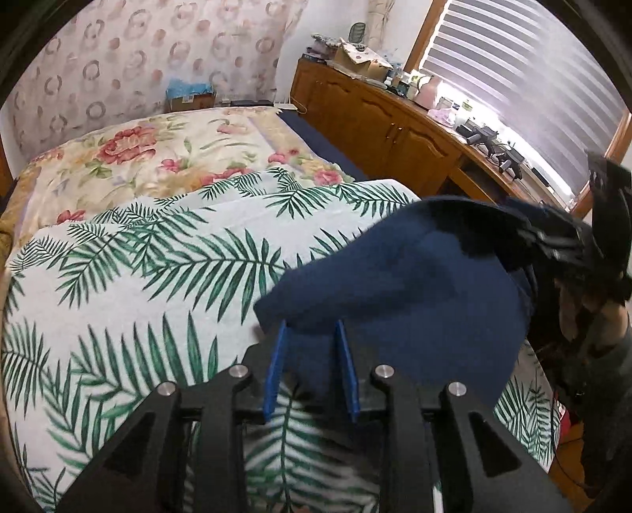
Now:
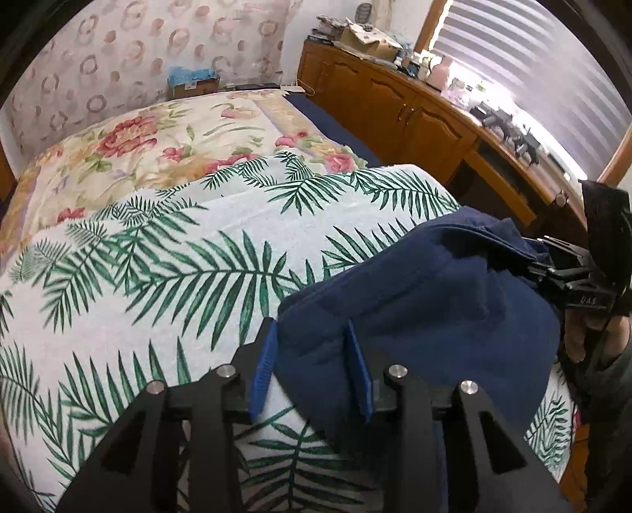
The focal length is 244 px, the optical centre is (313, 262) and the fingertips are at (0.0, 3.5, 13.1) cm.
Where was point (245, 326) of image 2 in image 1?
[247, 303]
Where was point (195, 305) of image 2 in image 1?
[205, 286]
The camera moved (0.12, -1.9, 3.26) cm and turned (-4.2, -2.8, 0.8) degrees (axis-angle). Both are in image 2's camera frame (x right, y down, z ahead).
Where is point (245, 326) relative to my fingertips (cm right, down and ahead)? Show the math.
Match in image 1: (247, 303)
Lens distortion: small
With the camera's turn undone = (247, 303) rotated by (4.2, 2.8, -0.8) degrees = (261, 285)
Parallax in y = 285 - 326 = -41 px
Pixels from centre = 285 - 262 = 23 px
Depth = (focal length * move down - pixels from centre * move ahead) / parallax = (244 * (-1.9) - 23 * 3.26) / (-41) = (-463.6 - 74.98) / (-41) = -538.58 / (-41) = 13.1 cm
Right of the camera: about -3.9 cm
Down from the camera: about 3.6 cm
From the fingertips = (right, down, depth) - fingertips = (-3.9, 3.6, 13.1) - (0.0, 3.5, 13.1) = (-3.9, 0.1, 0.0) cm
Is that point where the fingertips would close? maybe
